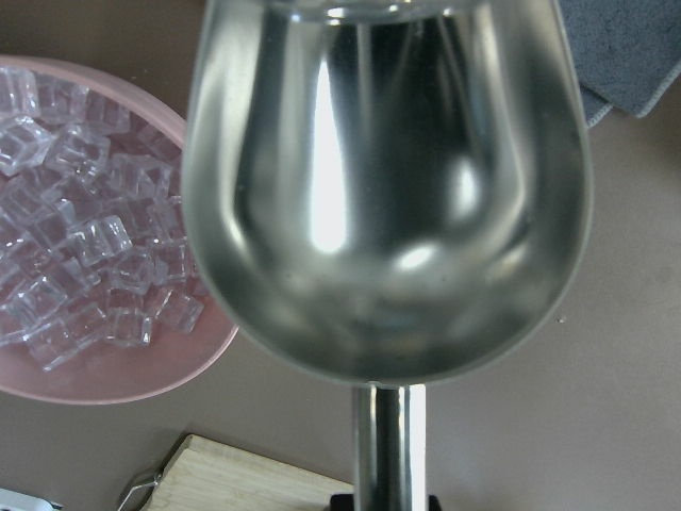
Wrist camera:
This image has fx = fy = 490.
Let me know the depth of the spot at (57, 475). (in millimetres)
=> roughly 476 millimetres
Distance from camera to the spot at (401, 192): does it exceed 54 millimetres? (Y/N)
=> Y
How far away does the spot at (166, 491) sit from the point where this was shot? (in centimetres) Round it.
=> roughly 47 centimetres
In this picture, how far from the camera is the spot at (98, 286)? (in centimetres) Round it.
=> roughly 30 centimetres
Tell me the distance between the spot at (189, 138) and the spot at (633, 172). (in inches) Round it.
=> roughly 13 inches
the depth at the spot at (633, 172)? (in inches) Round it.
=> roughly 13 inches
